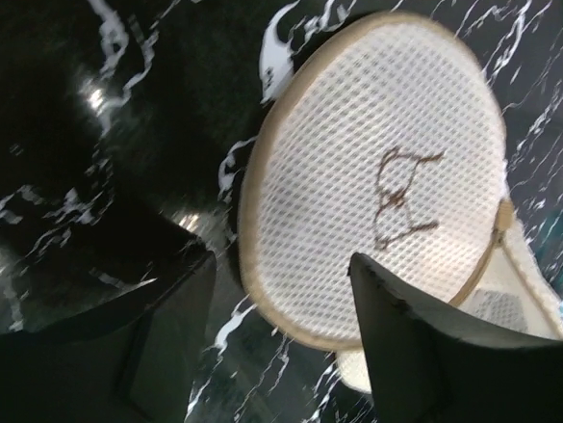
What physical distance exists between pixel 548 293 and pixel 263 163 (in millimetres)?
209

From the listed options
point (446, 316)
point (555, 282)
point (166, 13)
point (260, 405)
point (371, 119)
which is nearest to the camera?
point (446, 316)

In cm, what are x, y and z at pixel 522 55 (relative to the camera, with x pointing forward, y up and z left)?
(22.9, 9.7, -14.9)

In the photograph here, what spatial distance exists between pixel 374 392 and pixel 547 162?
31.1 centimetres

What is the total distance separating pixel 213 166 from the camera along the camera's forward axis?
136 millimetres

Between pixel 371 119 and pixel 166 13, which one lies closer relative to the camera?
pixel 166 13

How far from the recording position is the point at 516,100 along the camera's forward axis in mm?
248

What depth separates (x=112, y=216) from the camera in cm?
12.2

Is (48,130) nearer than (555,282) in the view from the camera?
Yes

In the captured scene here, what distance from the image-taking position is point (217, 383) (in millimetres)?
188

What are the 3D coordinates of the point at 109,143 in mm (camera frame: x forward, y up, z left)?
(113, 21, 52)

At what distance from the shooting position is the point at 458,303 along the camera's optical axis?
214mm

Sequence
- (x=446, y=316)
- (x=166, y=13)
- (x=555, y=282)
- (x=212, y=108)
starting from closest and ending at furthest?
(x=446, y=316) < (x=166, y=13) < (x=212, y=108) < (x=555, y=282)

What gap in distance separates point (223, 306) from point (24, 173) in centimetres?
9.5

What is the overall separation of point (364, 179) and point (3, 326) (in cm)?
14.4

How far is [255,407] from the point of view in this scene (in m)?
0.216

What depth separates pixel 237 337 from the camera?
7.17 inches

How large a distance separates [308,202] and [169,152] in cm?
6.1

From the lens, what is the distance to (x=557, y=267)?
1.671 feet

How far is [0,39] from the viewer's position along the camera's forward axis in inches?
3.50

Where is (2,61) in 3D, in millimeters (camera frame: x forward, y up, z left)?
(91, 36, 68)

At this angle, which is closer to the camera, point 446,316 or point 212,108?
point 446,316
